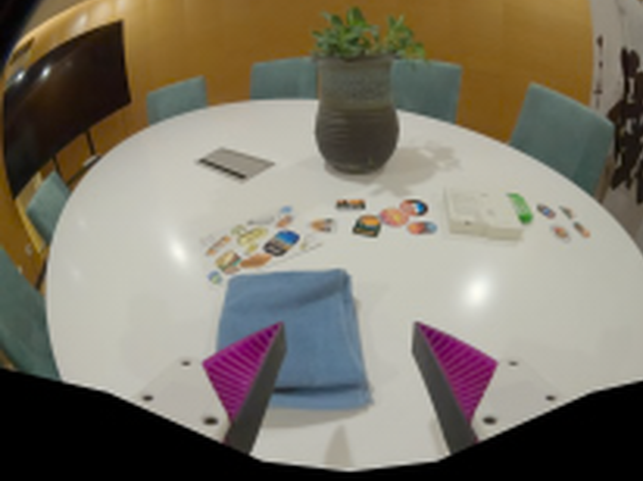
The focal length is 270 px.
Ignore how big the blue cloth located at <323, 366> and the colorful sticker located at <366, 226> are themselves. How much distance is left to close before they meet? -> approx. 0.14 m
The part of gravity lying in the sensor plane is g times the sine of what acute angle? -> approx. 48°
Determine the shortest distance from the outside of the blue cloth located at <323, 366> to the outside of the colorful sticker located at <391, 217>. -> approx. 0.18 m
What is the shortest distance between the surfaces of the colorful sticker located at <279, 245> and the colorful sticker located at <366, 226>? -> approx. 0.10 m
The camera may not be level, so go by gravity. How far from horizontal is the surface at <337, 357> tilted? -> approx. 6°
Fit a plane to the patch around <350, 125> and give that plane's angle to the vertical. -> approx. 15°
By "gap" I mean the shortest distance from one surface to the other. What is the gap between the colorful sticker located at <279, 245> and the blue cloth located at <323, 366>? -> approx. 0.10 m
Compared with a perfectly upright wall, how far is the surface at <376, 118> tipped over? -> approx. 15°
